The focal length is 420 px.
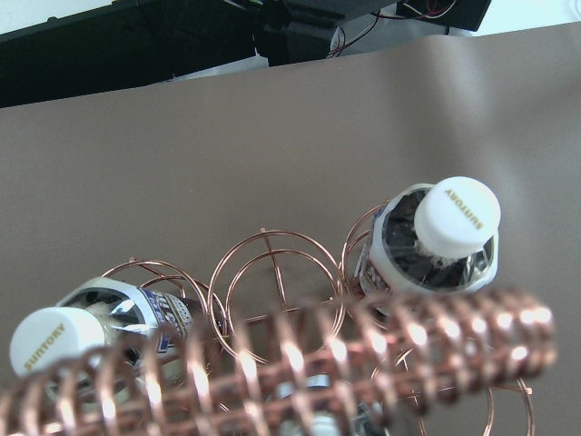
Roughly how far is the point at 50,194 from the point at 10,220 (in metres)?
0.044

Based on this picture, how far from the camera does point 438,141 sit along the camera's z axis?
41.5cm

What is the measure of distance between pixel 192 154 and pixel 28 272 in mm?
187

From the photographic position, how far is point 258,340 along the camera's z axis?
36.7 cm

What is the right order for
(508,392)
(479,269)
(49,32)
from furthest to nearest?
(49,32)
(508,392)
(479,269)

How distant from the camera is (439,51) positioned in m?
0.445

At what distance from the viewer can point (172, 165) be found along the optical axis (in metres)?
0.419

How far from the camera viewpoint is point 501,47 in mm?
444

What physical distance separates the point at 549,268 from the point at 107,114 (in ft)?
1.481

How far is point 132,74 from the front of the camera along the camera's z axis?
0.501 meters

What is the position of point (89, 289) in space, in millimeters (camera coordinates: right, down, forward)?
(-96, 33, 200)

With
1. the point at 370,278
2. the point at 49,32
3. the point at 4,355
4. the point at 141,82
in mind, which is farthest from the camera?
the point at 141,82

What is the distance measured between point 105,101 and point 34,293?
8.07 inches

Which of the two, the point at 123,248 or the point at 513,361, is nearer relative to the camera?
the point at 513,361

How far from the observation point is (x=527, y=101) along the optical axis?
0.424 metres

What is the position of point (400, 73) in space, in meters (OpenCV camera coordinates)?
(0.114, -0.153, 0.439)

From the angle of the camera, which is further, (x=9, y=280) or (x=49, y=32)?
(x=49, y=32)

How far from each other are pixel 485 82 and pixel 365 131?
0.446 ft

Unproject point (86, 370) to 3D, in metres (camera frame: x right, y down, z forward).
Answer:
(-0.067, 0.049, 0.139)

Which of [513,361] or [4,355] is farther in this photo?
[4,355]

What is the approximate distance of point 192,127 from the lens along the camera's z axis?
0.431 m

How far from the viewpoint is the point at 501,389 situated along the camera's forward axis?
1.119ft
